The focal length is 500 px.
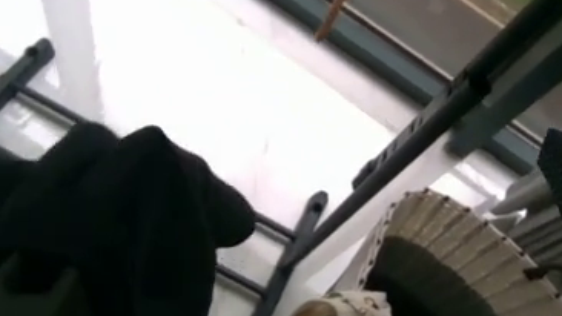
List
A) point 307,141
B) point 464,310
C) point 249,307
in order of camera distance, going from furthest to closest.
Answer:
point 307,141, point 249,307, point 464,310

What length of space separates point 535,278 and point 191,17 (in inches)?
40.21

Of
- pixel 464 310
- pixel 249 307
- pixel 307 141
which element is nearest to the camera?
pixel 464 310

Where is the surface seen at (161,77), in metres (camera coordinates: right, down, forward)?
(-0.287, -0.197, 1.234)

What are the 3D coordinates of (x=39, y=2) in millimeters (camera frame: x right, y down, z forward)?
(-583, -378, 1236)

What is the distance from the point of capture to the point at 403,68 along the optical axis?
137.3 centimetres

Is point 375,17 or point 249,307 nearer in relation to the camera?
point 249,307

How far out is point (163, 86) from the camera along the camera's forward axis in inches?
48.24

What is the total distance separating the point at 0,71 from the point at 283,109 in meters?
0.648

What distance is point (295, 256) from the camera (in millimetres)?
988

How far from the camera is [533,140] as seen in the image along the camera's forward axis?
1374 millimetres

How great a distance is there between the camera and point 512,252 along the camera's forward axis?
0.744 m

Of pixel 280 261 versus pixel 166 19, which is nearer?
pixel 280 261

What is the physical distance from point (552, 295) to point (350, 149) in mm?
648

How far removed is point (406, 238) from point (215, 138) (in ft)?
1.754

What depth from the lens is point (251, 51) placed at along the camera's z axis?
133.1cm

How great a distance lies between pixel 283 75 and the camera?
1.324 m

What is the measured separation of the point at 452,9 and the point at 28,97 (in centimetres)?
102.4

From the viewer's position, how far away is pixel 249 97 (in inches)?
50.04

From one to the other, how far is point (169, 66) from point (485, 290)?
878mm

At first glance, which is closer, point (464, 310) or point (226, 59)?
point (464, 310)

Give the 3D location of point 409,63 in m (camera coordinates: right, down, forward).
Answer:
(0.363, -0.267, 1.388)

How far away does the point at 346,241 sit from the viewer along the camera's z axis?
46.47 inches
